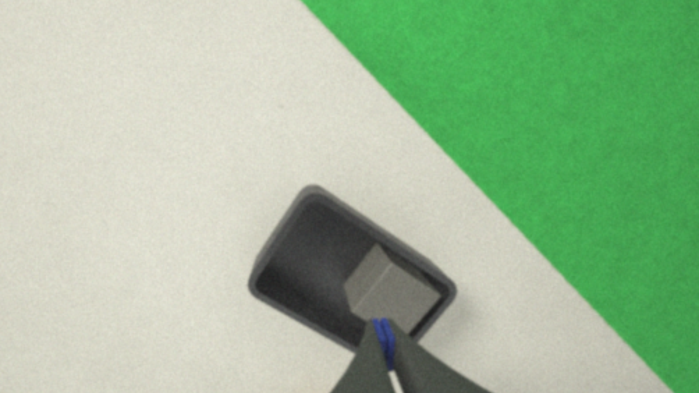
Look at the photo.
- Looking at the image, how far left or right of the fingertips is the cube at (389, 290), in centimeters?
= 1 right
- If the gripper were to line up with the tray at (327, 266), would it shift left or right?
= left
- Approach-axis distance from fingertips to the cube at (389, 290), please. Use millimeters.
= 29
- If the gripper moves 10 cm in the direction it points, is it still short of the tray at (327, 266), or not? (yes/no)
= no
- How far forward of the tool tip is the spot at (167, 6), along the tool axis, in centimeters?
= 6
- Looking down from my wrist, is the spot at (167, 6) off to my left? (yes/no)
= yes
